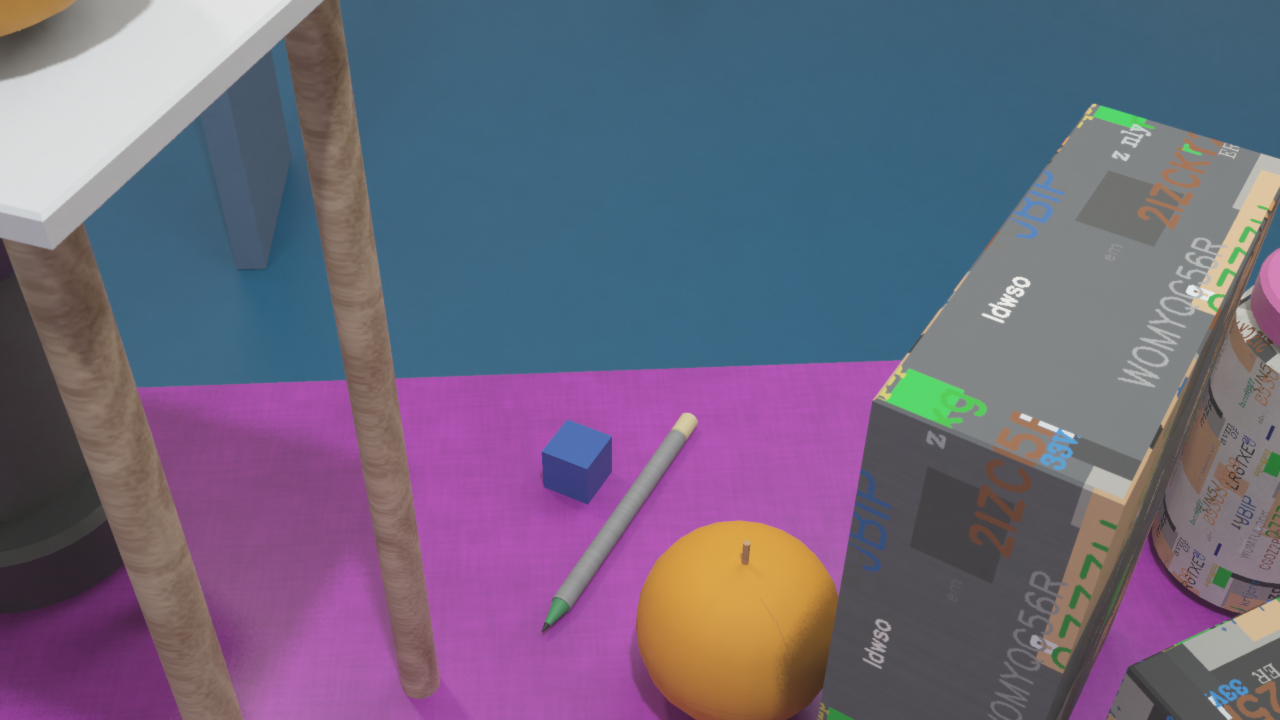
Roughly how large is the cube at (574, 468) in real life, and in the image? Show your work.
Physical span ~ 3.0 cm
Edge pixels: (564, 494), (590, 428)
Span in the image = sqrt((590 - 564)**2 + (494 - 428)**2) = 71 px
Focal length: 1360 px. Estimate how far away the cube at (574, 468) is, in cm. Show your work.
Depth = focal length * physical span / span in the image = 1360 * 3.0 / 71 = 57.5 cm
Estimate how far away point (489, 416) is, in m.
0.619
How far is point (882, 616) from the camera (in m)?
0.358
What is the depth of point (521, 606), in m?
0.539
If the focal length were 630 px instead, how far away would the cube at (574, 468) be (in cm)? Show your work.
Depth = focal length * physical span / span in the image = 630 * 3.0 / 71 = 26.6 cm
